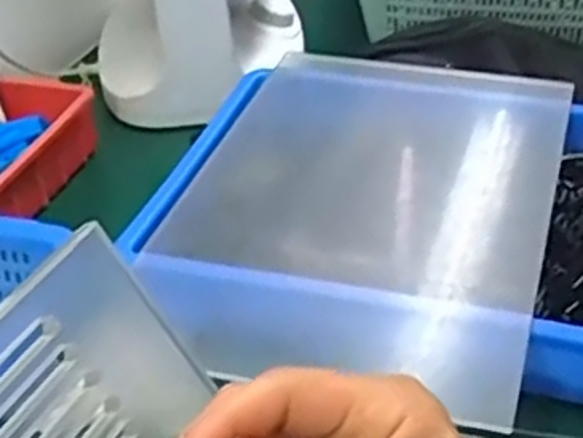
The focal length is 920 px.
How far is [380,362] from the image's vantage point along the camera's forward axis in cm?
50.6

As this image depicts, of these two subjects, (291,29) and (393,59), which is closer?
(393,59)

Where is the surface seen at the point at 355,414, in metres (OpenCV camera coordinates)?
(0.018, 0.054, 0.254)

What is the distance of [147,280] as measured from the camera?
54.3 cm

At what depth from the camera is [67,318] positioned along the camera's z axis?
28.9cm

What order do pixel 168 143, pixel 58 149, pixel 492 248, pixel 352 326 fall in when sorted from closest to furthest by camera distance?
1. pixel 352 326
2. pixel 492 248
3. pixel 58 149
4. pixel 168 143

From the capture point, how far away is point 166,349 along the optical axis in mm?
311

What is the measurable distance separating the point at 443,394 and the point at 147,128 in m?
0.396

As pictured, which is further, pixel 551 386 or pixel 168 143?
pixel 168 143

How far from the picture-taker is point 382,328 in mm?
502

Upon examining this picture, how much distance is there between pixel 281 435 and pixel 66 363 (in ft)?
0.242

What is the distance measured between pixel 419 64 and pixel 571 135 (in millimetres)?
138

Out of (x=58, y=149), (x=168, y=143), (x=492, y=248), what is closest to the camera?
(x=492, y=248)

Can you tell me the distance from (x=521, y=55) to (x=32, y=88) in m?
0.384

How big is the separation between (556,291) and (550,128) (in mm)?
144

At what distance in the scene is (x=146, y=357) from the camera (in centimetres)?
30.5

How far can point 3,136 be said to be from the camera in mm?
699

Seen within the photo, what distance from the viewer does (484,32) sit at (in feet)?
2.332

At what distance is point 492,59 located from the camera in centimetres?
72.0

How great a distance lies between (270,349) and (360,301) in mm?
59

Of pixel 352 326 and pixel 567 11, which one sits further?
pixel 567 11

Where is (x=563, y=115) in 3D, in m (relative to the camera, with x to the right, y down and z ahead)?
(0.192, -0.073, 0.638)

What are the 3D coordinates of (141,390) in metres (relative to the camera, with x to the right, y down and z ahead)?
(-0.047, 0.055, 0.302)
